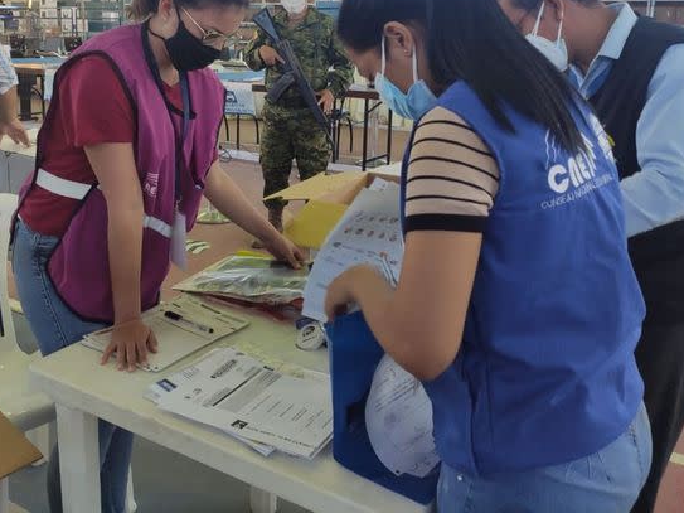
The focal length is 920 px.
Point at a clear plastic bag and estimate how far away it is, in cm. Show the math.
Pixel: (248, 281)
Edges: (176, 284), (305, 282)
Size in the image = √((305 − 176)² + (284 − 282)²) = 129 px
Real size ≈ 32.2 cm
Distance = focal length × real size / size in the image = 920 × 32.2 / 129 = 229.6 cm
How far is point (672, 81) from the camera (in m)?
1.966
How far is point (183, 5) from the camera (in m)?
2.073
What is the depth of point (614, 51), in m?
2.066
